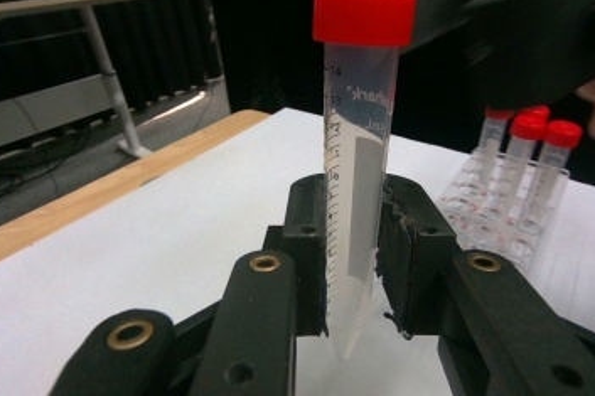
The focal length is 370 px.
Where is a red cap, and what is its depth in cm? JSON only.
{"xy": [359, 17], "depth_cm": 6.4}
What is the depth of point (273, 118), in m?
0.58
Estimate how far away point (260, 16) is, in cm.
123.0
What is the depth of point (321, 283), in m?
0.08
